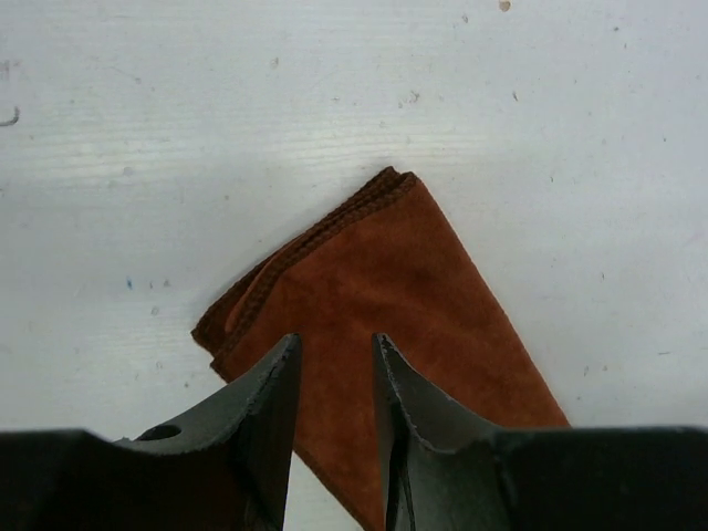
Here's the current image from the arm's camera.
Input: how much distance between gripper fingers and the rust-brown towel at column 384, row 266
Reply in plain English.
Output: Something like 97 mm.
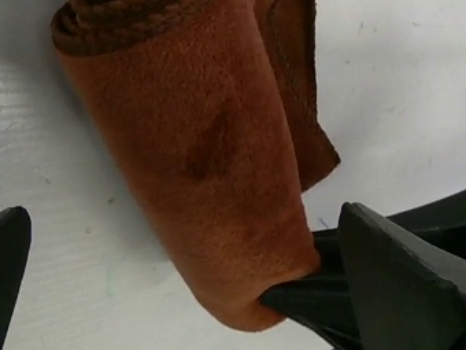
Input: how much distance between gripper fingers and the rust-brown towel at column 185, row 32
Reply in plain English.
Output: Something like 50 mm.
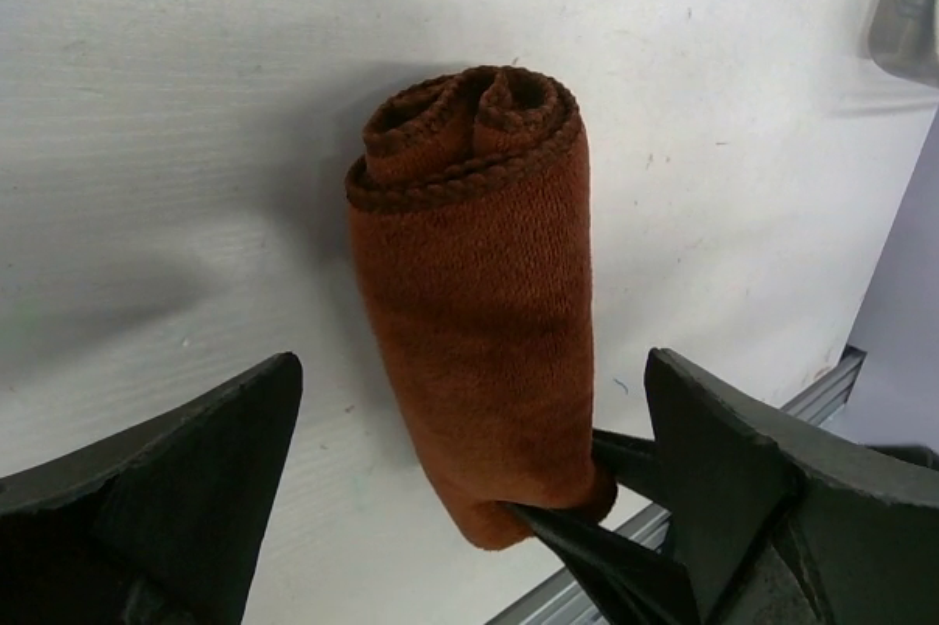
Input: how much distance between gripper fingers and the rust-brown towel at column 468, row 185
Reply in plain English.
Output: Something like 42 mm.
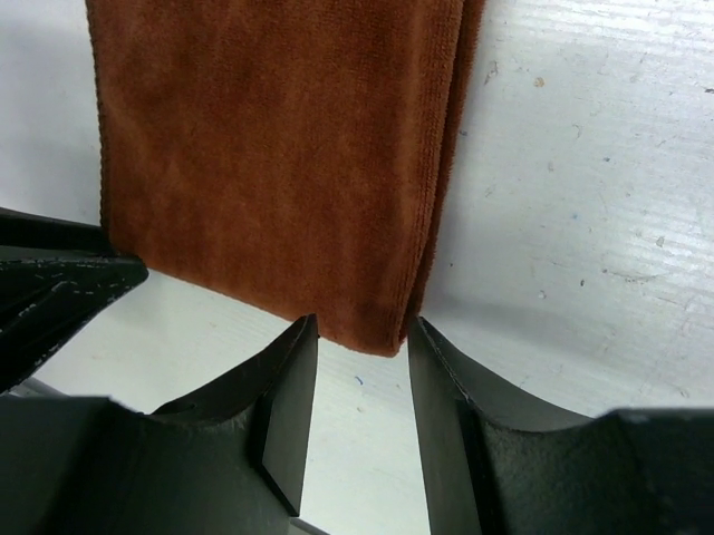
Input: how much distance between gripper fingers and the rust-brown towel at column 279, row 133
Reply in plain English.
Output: Something like 78 mm.
